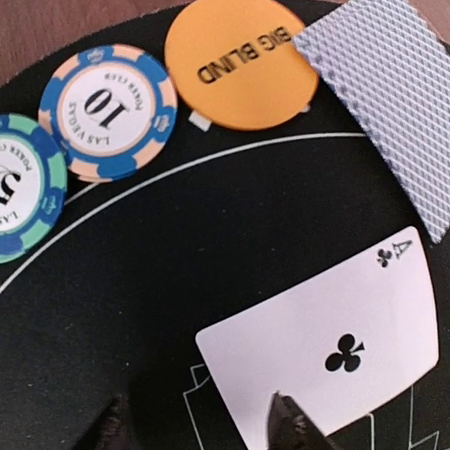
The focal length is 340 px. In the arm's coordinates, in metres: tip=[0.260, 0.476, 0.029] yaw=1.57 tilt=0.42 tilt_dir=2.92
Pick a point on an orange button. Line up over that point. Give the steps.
Orange button: pixel (237, 69)
Spot straight below the gripper: (199, 401)
Error right in the picture: about 0.012 m
Error up in the picture: about 0.103 m
Picture right, in the arm's axes = (cos(yaw), sin(yaw)) = (cos(1.57), sin(1.57)) = (0.001, 1.000)
Picture up, in the arm's axes = (-sin(yaw), cos(yaw)) = (-1.000, 0.001)
Move = error right * picture right + error up * picture up = 0.012 * (0.001, 1.000) + 0.103 * (-1.000, 0.001) = (-0.103, 0.012) m
Target = tip + move = (0.260, 0.476) + (-0.103, 0.012) = (0.157, 0.488) m
Length of the move = sqrt((-0.103)^2 + 0.012^2) = 0.104 m
Lined up already (within 0.02 m)? 0.104 >= 0.02, so no
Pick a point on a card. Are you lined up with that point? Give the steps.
Card: pixel (346, 339)
Spot straight below the gripper: (199, 401)
Error right in the picture: about 0.049 m
Error up in the picture: about 0.017 m
Picture right, in the arm's axes = (cos(yaw), sin(yaw)) = (cos(1.57), sin(1.57)) = (0.001, 1.000)
Picture up, in the arm's axes = (-sin(yaw), cos(yaw)) = (-1.000, 0.001)
Move = error right * picture right + error up * picture up = 0.049 * (0.001, 1.000) + 0.017 * (-1.000, 0.001) = (-0.017, 0.049) m
Target = tip + move = (0.260, 0.476) + (-0.017, 0.049) = (0.243, 0.525) m
Length of the move = sqrt((-0.017)^2 + 0.049^2) = 0.052 m
Lined up (within 0.02 m)? 0.052 >= 0.02, so no
